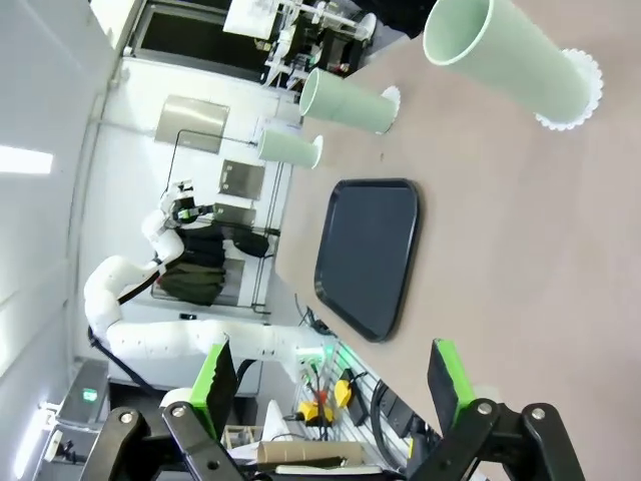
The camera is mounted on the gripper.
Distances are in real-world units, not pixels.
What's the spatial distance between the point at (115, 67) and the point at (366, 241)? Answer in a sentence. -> The distance from the point at (115, 67) to the point at (366, 241) is 459 centimeters.
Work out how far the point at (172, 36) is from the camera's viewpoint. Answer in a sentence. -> The point at (172, 36) lies at roughly 384 centimeters from the camera.
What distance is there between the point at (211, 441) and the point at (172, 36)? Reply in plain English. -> Straight-line distance, the point at (211, 441) to the point at (172, 36): 507 centimeters.
